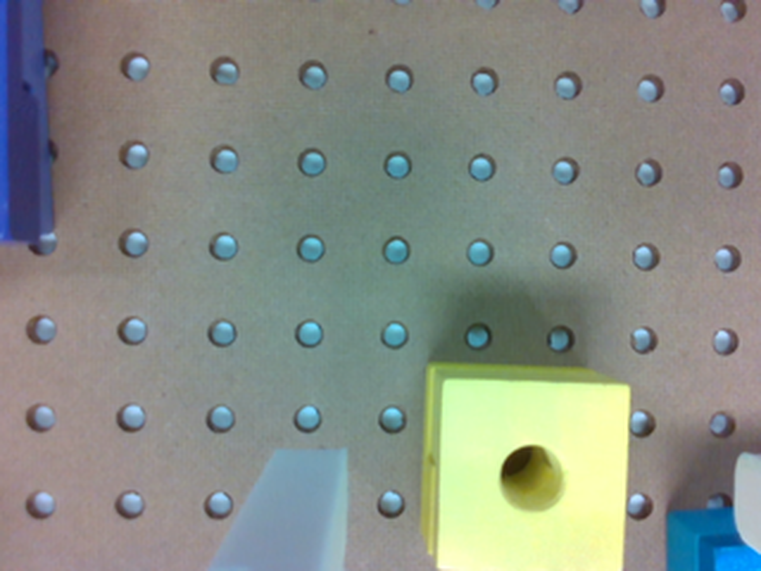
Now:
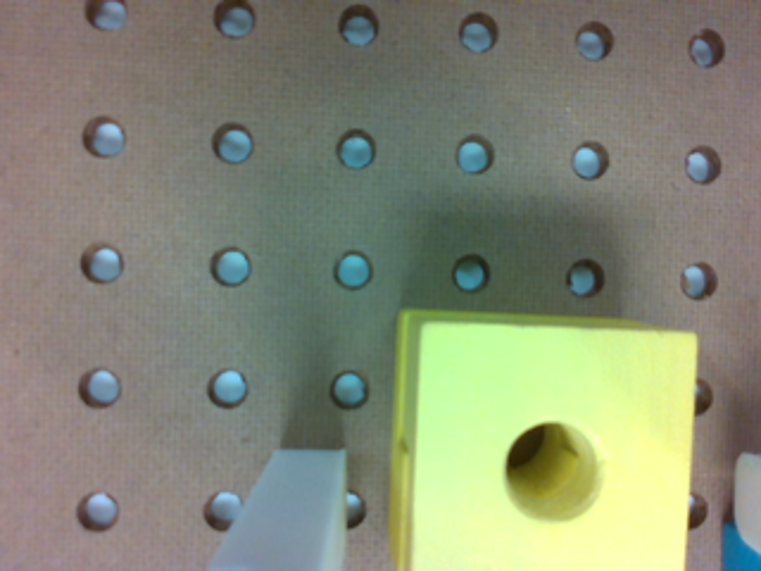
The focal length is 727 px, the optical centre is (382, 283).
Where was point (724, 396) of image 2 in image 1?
[664, 423]
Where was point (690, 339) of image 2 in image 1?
[626, 389]
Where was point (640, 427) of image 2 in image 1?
[591, 448]
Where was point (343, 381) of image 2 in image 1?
[388, 413]
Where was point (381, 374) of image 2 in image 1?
[415, 409]
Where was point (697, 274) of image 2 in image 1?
[644, 334]
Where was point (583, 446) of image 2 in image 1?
[554, 461]
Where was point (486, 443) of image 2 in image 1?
[487, 460]
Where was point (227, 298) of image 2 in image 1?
[306, 356]
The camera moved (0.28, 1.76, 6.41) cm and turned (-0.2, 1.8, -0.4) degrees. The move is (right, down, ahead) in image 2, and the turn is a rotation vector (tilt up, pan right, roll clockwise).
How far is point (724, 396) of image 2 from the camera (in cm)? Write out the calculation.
Same point in image 1: (664, 423)
Lens distortion: small
Without the rotation = (664, 423) rotated by (0.2, -1.8, 0.4) degrees = (637, 421)
Disparity in x = 637 − 724 = -87 px
Pixels from centre = 637 − 382 = 255 px
Depth = (focal length × move right − pixels from centre × move ahead) / disparity = (727 × 0.28 − 255 × 6.41) / (-87) = (203.56 − 1634.55) / (-87) = -1430.99 / (-87) = 16.4 cm
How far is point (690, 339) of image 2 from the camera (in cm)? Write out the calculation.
Same point in image 1: (626, 389)
Lens distortion: small
Without the rotation = (626, 389) rotated by (0.2, -1.8, 0.4) degrees = (600, 387)
Disparity in x = 600 − 690 = -90 px
Pixels from centre = 600 − 382 = 218 px
Depth = (focal length × move right − pixels from centre × move ahead) / disparity = (727 × 0.28 − 218 × 6.41) / (-90) = (203.56 − 1397.38) / (-90) = -1193.82 / (-90) = 13.3 cm
